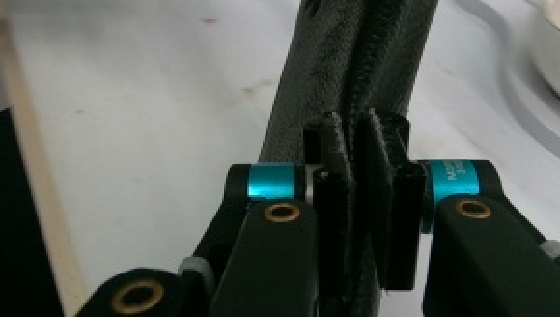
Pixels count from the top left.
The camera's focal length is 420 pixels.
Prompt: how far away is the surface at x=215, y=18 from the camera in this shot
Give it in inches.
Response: 14.8

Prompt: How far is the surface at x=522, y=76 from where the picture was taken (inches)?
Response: 12.3

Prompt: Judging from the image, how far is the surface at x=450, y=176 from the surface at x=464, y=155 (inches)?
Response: 8.5

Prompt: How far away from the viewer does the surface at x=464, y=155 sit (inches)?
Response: 11.1

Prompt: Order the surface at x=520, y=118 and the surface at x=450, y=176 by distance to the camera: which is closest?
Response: surface at x=450, y=176

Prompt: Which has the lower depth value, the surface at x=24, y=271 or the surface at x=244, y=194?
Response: surface at x=244, y=194

